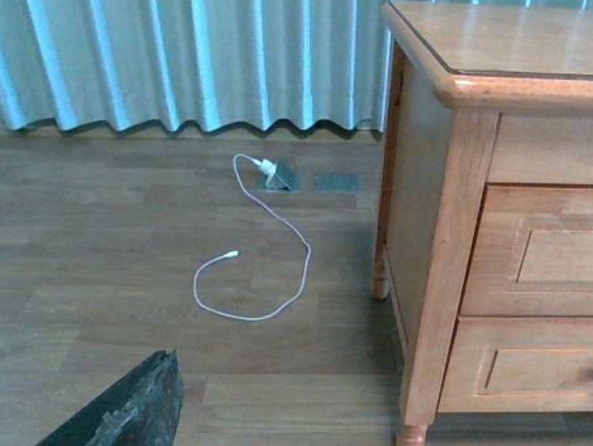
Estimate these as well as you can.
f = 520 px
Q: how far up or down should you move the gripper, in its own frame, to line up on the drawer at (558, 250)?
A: 6.5 inches down
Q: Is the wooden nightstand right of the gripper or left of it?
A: right
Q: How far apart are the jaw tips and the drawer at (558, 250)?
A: 17.5 inches
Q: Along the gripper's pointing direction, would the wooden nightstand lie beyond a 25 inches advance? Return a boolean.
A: false
